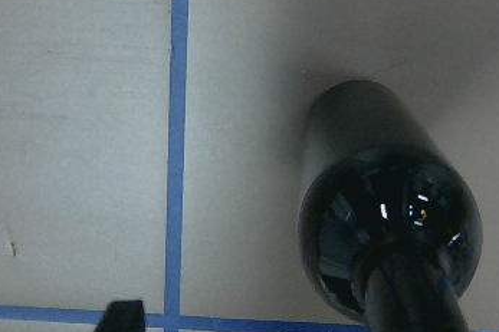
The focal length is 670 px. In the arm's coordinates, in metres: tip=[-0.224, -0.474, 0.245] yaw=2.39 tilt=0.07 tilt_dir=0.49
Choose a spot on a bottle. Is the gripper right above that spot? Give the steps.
Bottle: pixel (390, 222)
Spot straight below the gripper: (331, 177)
Error right in the image ~ 0.020 m
Error up in the image ~ -0.010 m
Image right, in the arm's axes = (cos(yaw), sin(yaw)) = (cos(2.39), sin(2.39)) = (-0.731, 0.683)
Image up, in the arm's axes = (-sin(yaw), cos(yaw)) = (-0.683, -0.731)
Move = error right * image right + error up * image up = 0.020 * (-0.731, 0.683) + (-0.010) * (-0.683, -0.731) = (-0.008, 0.021) m
Target = tip + move = (-0.224, -0.474) + (-0.008, 0.021) = (-0.232, -0.453) m
Distance to move = sqrt((-0.008)**2 + 0.021**2) = 0.022 m
Lined up (within 0.02 m)? 0.022 >= 0.02, so no
